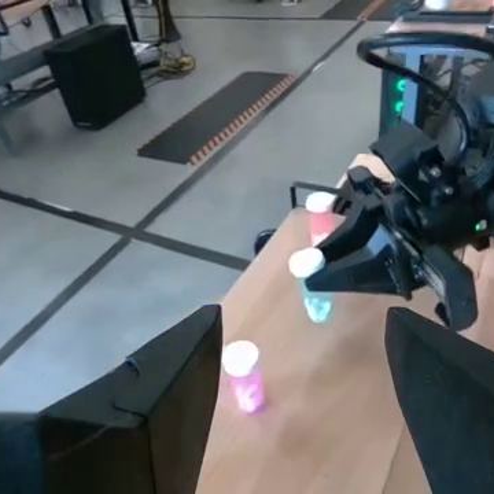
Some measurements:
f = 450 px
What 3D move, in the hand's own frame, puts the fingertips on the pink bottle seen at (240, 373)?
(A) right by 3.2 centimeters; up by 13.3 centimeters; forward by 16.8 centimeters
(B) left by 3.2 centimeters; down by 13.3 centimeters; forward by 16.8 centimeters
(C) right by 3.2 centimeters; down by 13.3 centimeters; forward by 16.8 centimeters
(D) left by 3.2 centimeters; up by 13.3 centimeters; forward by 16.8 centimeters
B

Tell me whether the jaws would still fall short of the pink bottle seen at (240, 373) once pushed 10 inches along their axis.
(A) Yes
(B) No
B

